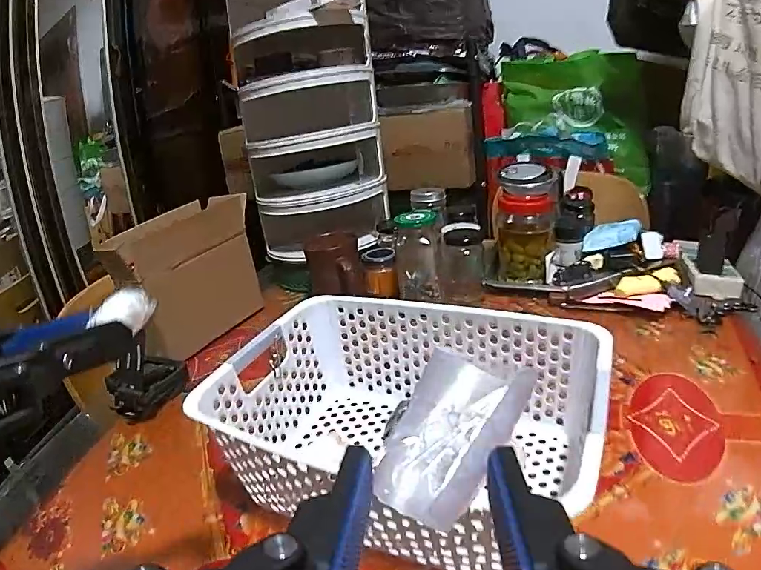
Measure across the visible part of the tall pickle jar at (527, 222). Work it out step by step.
Real size ≈ 8.9 cm
Opposite edges: (496, 221), (553, 223)
Apparent size = √((553 − 496)² + (223 − 221)²) = 57 px
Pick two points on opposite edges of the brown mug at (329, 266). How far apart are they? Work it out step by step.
Real size ≈ 7.9 cm
Opposite edges: (309, 271), (359, 260)
Apparent size = √((359 − 309)² + (271 − 260)²) = 51 px
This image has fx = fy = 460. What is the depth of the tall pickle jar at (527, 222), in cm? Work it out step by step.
Depth = focal length × real size ÷ apparent size = 460 × 8.9 ÷ 57 = 71.8 cm
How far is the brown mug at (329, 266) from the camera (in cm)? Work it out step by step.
Depth = focal length × real size ÷ apparent size = 460 × 7.9 ÷ 51 = 71.3 cm
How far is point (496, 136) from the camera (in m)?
1.143
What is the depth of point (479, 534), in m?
0.254
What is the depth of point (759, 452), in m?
0.371
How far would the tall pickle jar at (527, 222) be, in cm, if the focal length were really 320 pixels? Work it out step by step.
Depth = focal length × real size ÷ apparent size = 320 × 8.9 ÷ 57 = 50.0 cm
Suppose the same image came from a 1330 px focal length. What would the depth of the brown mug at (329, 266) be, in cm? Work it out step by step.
Depth = focal length × real size ÷ apparent size = 1330 × 7.9 ÷ 51 = 206.0 cm
